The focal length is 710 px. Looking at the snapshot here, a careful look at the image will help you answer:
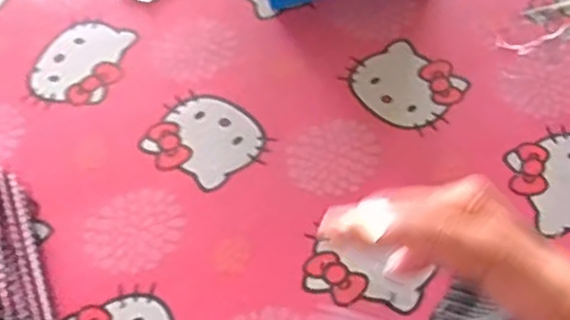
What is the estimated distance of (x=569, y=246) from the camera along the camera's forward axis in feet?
1.487

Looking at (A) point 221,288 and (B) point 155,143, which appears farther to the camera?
(B) point 155,143

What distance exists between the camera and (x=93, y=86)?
1.921 feet

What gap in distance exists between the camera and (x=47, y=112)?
0.578 m

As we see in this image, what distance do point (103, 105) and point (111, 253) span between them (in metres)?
0.128

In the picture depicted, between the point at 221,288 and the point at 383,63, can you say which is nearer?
the point at 221,288

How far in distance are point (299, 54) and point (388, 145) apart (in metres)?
0.114

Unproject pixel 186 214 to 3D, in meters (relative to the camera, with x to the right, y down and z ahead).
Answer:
(-0.066, 0.039, 0.511)

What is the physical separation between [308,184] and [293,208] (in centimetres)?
2.1

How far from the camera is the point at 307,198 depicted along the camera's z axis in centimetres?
50.3

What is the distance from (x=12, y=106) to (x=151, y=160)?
12.6 cm

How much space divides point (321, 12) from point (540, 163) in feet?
0.732

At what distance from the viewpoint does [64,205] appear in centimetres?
52.8

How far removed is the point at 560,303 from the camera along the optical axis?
20.7 centimetres

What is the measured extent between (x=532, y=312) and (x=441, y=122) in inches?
12.74

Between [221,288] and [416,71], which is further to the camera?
[416,71]

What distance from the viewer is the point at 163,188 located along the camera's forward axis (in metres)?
0.526

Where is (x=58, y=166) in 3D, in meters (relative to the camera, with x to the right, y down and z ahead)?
(-0.160, 0.006, 0.545)

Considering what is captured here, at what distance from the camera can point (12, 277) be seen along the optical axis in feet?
1.490

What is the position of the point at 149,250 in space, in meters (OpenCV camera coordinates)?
(-0.090, 0.062, 0.500)

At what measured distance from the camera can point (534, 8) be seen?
558 millimetres
